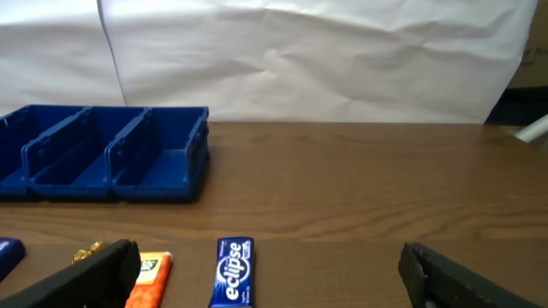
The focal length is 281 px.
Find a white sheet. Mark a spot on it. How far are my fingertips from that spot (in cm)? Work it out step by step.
Where the fingertips would meet: at (273, 242), depth ≈ 9.9 cm
White sheet: at (299, 59), depth ≈ 55.6 cm
Forward = object depth − fingertip depth = 55.6 − 9.9 = 45.7 cm
Right of the fingertips ≈ 5.3 cm
Down from the fingertips ≈ -22.4 cm
Distance = √(forward² + right² + down²) = √(45.7² + 5.3² + (-22.4)²) = 51.2 cm
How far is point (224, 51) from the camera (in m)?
0.55
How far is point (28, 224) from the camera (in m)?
0.34
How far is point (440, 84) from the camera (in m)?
0.58
